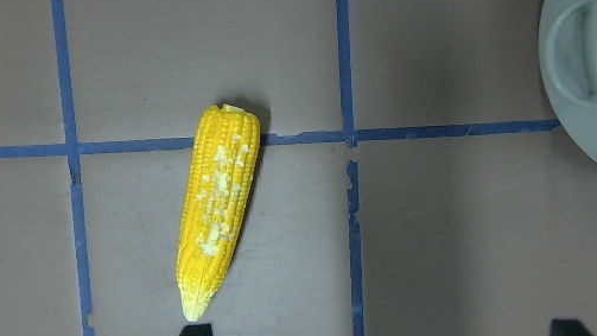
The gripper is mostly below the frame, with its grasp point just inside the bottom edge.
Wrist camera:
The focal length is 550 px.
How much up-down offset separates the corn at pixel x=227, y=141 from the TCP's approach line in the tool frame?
2.3 cm up.
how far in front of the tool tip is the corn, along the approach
Around 27.2 cm.
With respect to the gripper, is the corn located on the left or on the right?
Left.
